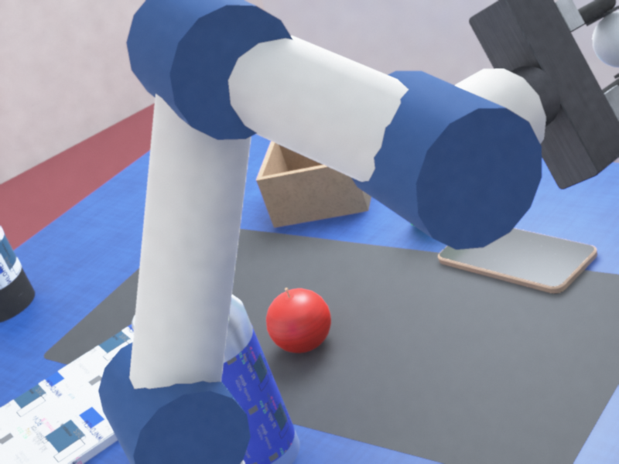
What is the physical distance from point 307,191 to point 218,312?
0.566 metres

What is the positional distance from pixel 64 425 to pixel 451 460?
1.288 ft

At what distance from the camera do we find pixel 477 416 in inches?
34.70

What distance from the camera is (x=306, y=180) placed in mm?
1209

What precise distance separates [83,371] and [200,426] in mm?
462

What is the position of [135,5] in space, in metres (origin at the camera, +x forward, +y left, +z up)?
(3.631, 0.593, 0.772)

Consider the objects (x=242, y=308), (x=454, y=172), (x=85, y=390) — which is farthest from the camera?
(x=85, y=390)

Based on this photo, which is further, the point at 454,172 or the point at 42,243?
the point at 42,243

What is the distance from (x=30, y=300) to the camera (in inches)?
50.22

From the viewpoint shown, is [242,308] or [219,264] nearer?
[219,264]

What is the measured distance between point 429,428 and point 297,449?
0.374 ft

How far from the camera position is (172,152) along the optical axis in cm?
62.0

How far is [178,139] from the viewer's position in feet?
2.023

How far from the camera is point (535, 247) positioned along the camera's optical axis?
1044mm

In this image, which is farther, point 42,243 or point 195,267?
point 42,243

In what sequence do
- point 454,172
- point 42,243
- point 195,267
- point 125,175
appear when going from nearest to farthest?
point 454,172 < point 195,267 < point 42,243 < point 125,175

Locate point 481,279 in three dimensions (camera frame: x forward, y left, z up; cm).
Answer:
(104.0, -16.8, -4.6)

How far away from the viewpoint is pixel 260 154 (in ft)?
4.697

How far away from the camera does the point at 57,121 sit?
3.611 metres

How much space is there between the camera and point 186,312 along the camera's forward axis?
0.650 metres

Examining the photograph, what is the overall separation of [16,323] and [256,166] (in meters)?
0.369

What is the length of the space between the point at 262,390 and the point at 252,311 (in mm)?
258

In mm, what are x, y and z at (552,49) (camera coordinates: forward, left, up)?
(662, -150, 113)
